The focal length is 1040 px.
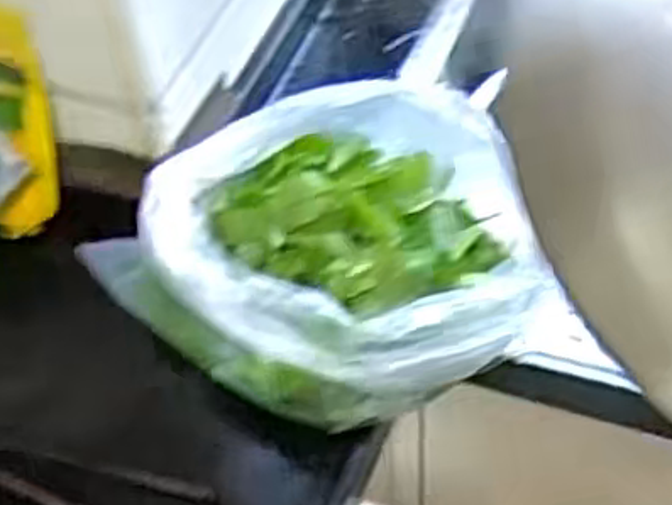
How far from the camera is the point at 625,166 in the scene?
39.5 centimetres

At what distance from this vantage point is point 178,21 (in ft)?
2.332

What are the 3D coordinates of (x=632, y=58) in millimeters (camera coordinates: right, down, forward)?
(109, -70, 387)

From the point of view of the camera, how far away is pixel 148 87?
69.9 centimetres

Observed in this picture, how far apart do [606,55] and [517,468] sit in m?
0.880

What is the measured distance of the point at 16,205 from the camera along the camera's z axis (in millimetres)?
756

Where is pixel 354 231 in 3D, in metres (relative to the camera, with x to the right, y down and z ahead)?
(0.012, -0.012, 0.646)

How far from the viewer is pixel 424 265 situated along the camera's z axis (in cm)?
63.1

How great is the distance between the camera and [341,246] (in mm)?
647

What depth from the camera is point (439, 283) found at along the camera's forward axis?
630 millimetres

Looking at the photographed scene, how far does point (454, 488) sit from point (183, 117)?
0.644 m

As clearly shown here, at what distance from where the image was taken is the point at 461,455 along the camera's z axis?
1.210 meters

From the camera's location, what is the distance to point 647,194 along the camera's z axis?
39.3 centimetres

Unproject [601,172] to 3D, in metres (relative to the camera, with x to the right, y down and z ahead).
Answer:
(0.102, -0.030, 0.399)
